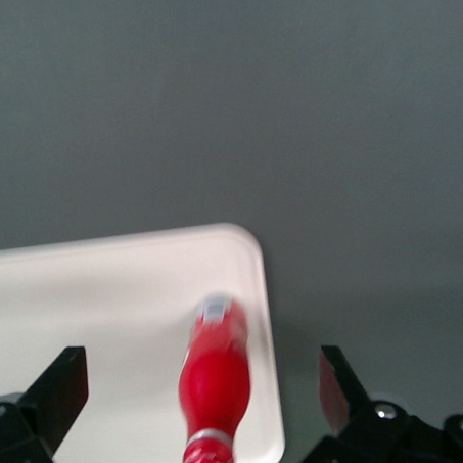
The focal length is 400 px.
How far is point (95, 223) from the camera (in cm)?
36.5
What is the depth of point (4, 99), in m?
0.343
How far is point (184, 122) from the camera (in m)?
0.346
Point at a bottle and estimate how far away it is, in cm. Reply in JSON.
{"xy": [217, 376], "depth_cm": 25.5}
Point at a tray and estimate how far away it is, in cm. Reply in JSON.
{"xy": [46, 299], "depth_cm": 38.0}
